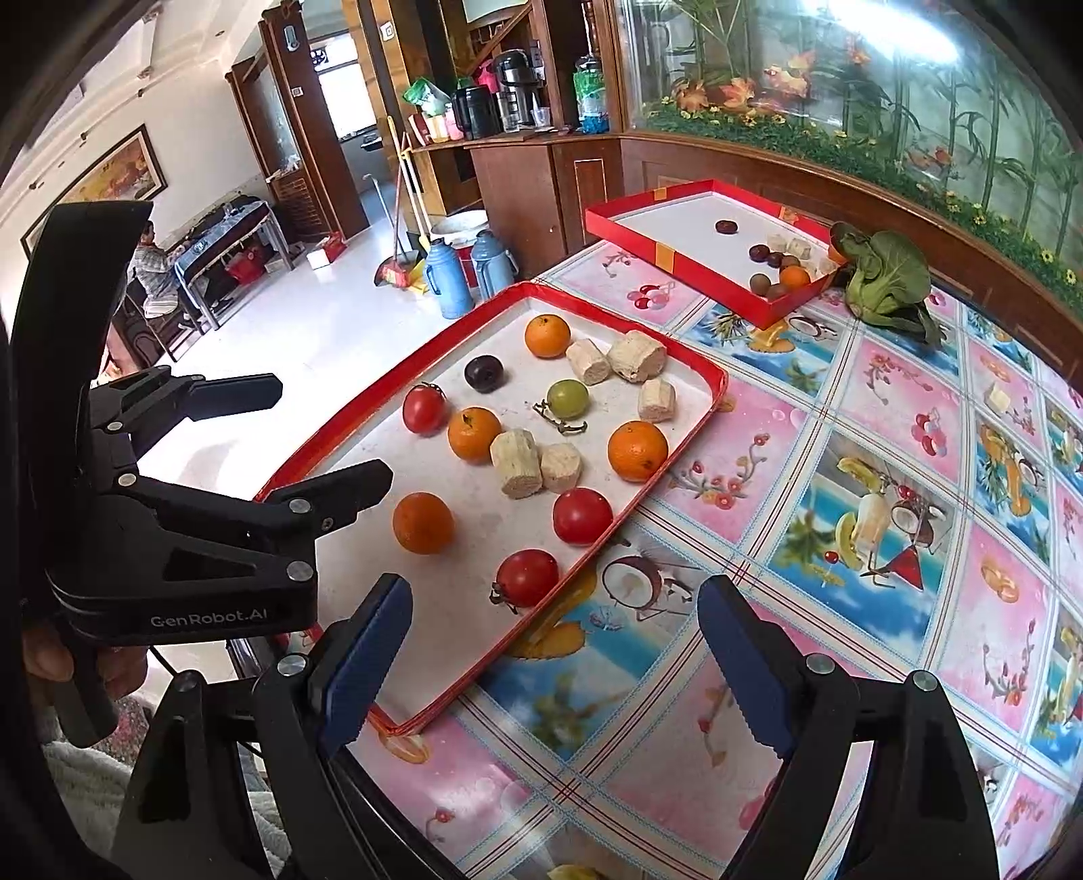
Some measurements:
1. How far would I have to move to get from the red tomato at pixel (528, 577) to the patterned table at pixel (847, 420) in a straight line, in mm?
Around 260 mm, point to point.
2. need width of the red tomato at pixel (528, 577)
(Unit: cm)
About 3 cm.
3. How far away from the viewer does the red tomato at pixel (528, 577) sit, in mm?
Depth: 204 mm.
